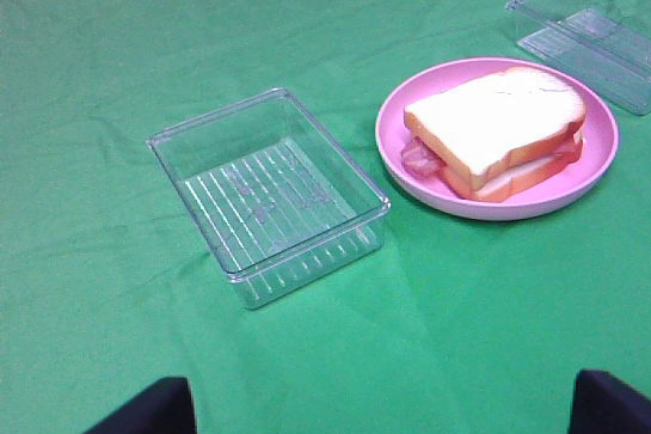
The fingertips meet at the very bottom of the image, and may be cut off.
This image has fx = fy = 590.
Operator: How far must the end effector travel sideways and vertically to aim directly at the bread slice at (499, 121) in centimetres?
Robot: 11 cm to the right, then 1 cm up
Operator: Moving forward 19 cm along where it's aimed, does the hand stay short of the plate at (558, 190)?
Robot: Yes
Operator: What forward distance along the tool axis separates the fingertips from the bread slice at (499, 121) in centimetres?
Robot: About 40 cm
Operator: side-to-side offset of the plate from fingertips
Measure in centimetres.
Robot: 16 cm to the right
